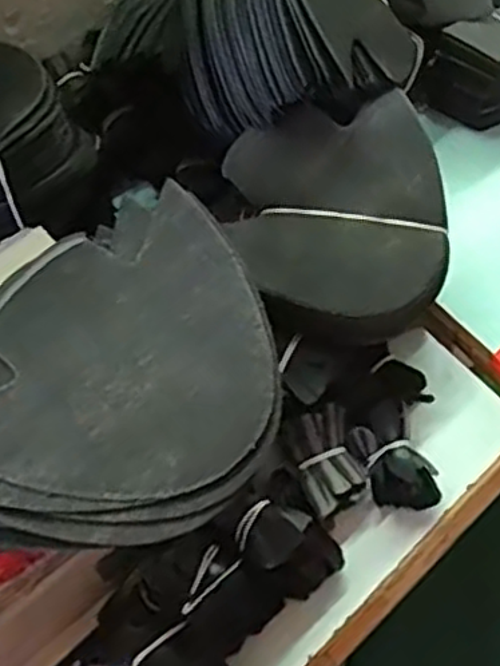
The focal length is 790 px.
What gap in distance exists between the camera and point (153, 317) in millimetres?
478

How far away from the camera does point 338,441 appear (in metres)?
0.635

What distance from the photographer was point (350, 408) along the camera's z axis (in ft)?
2.098

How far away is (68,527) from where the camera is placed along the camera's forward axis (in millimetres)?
439

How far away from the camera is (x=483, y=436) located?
654 mm

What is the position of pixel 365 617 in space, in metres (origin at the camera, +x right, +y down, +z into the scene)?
(0.087, 0.206, 0.614)

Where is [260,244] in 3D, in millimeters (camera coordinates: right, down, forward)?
(8, -67, 584)

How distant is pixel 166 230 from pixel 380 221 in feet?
0.568

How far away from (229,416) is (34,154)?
0.247m

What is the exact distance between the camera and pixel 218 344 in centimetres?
47.0

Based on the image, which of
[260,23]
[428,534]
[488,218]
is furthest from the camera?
[488,218]

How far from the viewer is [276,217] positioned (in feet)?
1.949

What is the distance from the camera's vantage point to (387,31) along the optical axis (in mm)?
620

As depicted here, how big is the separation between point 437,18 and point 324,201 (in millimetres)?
251

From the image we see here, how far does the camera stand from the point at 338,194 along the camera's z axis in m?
0.606

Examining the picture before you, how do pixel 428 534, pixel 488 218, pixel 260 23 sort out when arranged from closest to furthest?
pixel 260 23, pixel 428 534, pixel 488 218

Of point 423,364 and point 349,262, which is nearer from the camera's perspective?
point 349,262

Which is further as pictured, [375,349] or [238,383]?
[375,349]

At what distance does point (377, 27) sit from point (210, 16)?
0.137m

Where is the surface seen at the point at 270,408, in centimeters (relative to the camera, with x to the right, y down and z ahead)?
(1.3, 4.2, 46.4)

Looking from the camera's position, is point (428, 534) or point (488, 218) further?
point (488, 218)

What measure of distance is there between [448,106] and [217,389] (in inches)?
17.84

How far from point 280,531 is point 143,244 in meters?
0.218
